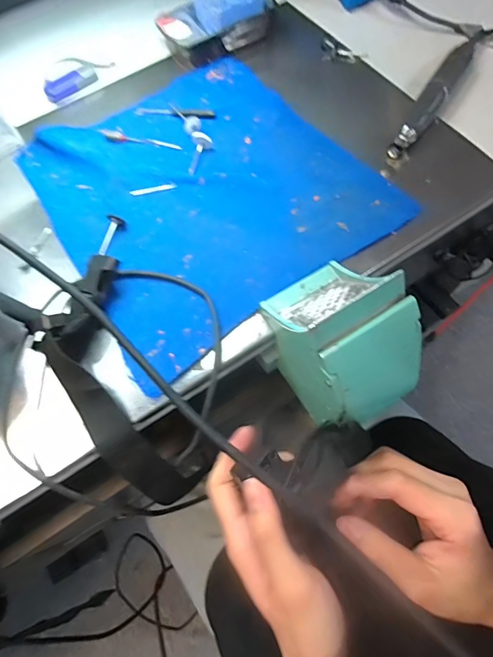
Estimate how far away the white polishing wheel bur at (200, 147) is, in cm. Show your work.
Edges: (196, 131), (193, 175)
Real size across the view ~ 4.3 cm
Size in pixels = sqrt((196 - 193)**2 + (175 - 131)**2) = 44 px
Focal length ~ 390 px
Depth = focal length * real size / size in pixels = 390 * 4.3 / 44 = 38.1 cm
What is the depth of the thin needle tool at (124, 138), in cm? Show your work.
Edges: (102, 135), (177, 145)
Real size across the view ~ 7.7 cm
Size in pixels = sqrt((177 - 102)**2 + (145 - 135)**2) = 76 px
Depth = focal length * real size / size in pixels = 390 * 7.7 / 76 = 39.5 cm
